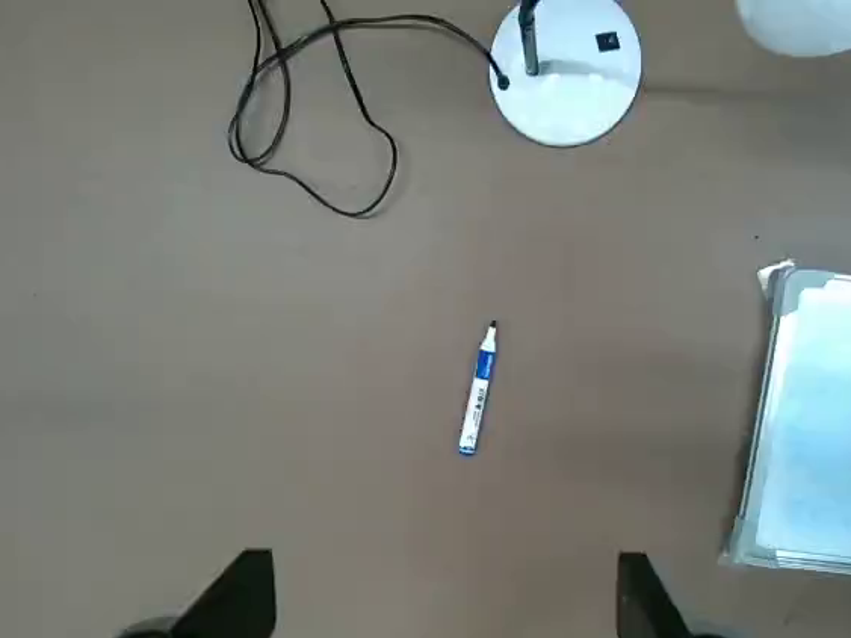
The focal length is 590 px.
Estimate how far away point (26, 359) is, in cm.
60.1
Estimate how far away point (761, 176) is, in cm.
55.3
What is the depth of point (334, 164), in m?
0.566
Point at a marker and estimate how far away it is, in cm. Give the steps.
Position in the image: (478, 392)
Endpoints: (466, 453), (493, 323)
Apparent size = √((493 - 466)² + (453 - 323)²) = 133 px
Real size ≈ 13.1 cm
Depth = focal length × real size / apparent size = 590 × 13.1 / 133 = 58.1 cm
